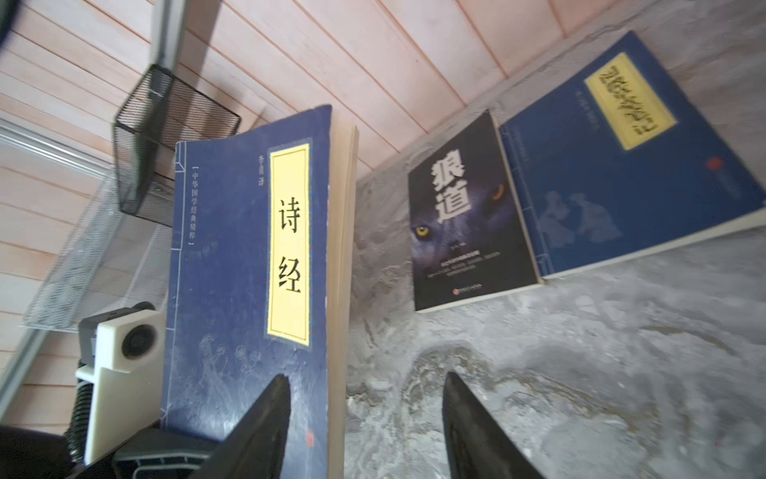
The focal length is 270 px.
If the black wolf-cover book at pixel (472, 256) were moved to the opposite side of the gripper, would it then be to the left of the gripper from the camera's view? Format: JSON -> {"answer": "yes"}
In a NumPy image array indexed as img[row, col] with row 0 at the top, is the row index of the navy book at pixel (631, 182) smaller than that of the black wolf-cover book at pixel (472, 256)? Format: JSON -> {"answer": "yes"}
If the navy book at pixel (631, 182) and the black wolf-cover book at pixel (472, 256) were packed into a tray keeping their left-to-right order from the photo, which end would the navy book at pixel (631, 182) go in, right or left? Format: JSON -> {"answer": "right"}
